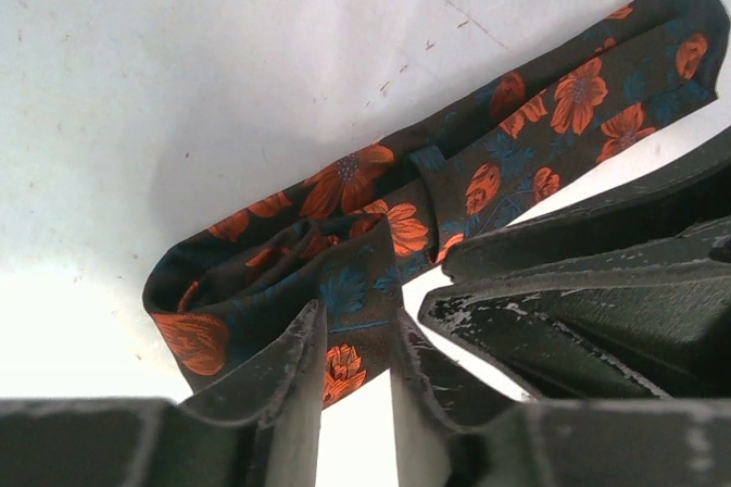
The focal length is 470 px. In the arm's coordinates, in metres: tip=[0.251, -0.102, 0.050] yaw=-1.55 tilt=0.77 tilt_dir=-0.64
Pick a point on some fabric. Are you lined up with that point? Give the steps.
Fabric: pixel (336, 239)
Spot straight below the gripper: (347, 311)
Gap right in the image ≈ 0.003 m
Gap up in the image ≈ 0.021 m
Image right, in the arm's axes = (cos(yaw), sin(yaw)) = (cos(-1.55), sin(-1.55)) = (0.021, -1.000)
Image up, in the arm's axes = (-sin(yaw), cos(yaw)) = (1.000, 0.021)
Move = gap right × image right + gap up × image up = 0.003 × (0.021, -1.000) + 0.021 × (1.000, 0.021) = (0.021, -0.003) m
Goal = tip + move = (0.251, -0.102) + (0.021, -0.003) = (0.272, -0.105) m
Length of the move = √(0.021² + (-0.003)²) = 0.021 m
Lined up (within 0.02 m)? 0.021 ≥ 0.02, so no
